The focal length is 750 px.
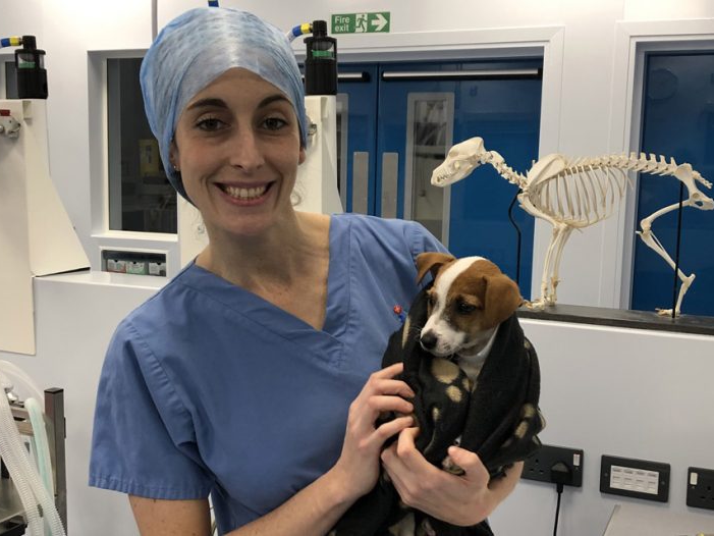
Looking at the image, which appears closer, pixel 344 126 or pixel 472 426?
pixel 472 426

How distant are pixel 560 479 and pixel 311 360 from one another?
0.83 meters

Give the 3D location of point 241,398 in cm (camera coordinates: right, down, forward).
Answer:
(-15, 17, 96)

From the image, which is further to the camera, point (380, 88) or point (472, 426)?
point (380, 88)

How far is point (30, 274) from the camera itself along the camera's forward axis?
2.04 metres

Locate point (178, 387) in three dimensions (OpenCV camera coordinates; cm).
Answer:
(-22, 15, 95)

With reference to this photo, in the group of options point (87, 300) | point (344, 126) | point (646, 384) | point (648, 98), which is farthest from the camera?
point (344, 126)

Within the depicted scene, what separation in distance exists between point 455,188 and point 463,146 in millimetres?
1594

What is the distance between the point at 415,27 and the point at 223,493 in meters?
2.66

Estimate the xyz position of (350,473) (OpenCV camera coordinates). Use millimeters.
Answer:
(-7, 241, 884)

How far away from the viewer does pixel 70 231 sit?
2.11 metres

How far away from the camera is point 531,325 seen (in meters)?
1.59

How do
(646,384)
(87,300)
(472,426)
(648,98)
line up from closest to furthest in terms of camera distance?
(472,426) → (646,384) → (87,300) → (648,98)

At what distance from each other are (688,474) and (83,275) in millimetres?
1597

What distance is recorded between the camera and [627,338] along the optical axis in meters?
1.53

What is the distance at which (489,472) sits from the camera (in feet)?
2.92

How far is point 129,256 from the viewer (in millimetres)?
3996

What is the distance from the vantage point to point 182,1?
12.1 feet

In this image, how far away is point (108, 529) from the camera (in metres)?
2.14

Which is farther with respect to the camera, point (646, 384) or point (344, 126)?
point (344, 126)

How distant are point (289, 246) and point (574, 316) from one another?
817mm

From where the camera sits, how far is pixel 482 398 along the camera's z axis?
33.2 inches

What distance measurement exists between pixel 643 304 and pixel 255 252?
263 centimetres
